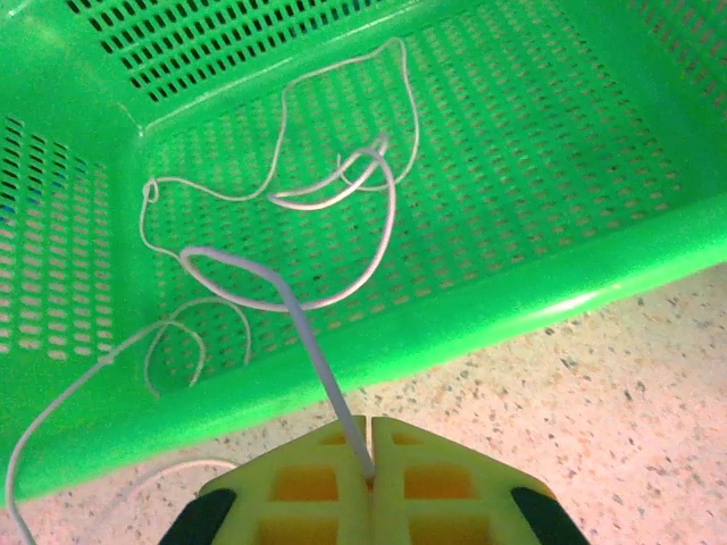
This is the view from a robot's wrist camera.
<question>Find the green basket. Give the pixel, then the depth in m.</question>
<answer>(375, 329), 0.116 meters</answer>
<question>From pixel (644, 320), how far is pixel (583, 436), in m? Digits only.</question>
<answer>0.057</answer>
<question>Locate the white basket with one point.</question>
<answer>no white basket visible</answer>
